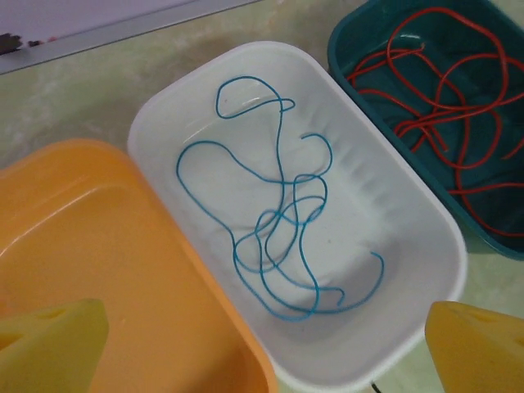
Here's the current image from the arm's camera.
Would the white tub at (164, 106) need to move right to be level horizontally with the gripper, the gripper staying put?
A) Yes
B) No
A)
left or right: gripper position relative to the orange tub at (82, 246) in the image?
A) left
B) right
B)
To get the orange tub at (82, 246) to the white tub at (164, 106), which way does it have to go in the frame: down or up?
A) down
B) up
B)
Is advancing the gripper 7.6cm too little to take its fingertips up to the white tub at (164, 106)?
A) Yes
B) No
A)
